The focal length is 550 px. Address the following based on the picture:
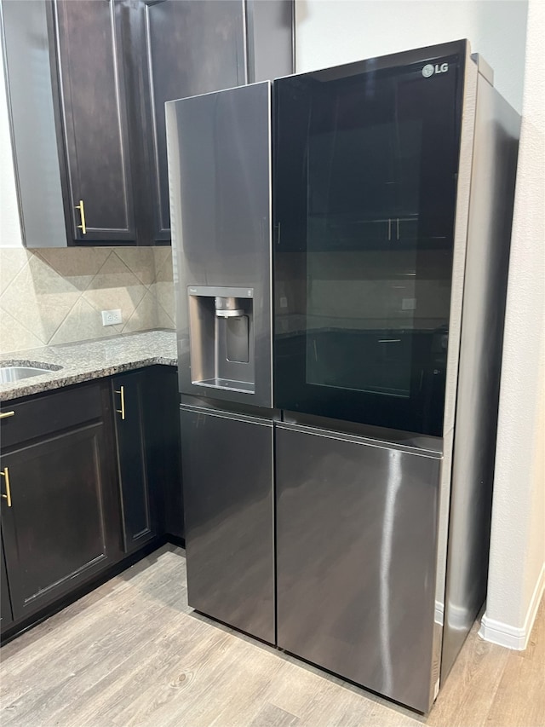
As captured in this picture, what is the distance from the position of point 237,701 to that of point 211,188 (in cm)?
160

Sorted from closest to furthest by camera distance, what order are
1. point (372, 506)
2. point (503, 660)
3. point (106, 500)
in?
point (372, 506)
point (503, 660)
point (106, 500)

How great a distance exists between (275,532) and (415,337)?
0.81 metres

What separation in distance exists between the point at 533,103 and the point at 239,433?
1.33 m

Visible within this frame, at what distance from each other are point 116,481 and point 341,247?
1.37m

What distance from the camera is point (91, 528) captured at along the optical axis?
2172 millimetres

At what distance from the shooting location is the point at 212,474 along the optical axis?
75.7 inches

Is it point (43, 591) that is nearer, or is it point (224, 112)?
point (224, 112)

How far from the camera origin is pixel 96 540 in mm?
2199

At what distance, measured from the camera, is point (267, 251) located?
1626mm

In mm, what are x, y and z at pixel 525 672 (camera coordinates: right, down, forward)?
(833, 1014, 1807)

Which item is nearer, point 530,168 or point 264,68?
point 530,168

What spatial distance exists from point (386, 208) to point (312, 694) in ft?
4.87

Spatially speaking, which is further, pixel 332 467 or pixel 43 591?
pixel 43 591

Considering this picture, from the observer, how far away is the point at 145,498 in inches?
94.0

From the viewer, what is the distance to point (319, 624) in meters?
1.77

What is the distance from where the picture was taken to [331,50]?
7.26ft

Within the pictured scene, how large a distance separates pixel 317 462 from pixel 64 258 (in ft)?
5.39

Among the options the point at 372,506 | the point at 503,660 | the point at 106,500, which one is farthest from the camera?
the point at 106,500

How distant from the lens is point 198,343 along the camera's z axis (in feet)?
6.15

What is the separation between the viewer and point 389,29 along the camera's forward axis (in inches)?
81.7

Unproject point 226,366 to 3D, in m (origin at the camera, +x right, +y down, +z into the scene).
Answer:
(-0.16, 0.01, 1.89)

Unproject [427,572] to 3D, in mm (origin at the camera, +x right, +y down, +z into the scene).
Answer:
(431, 579, 1523)
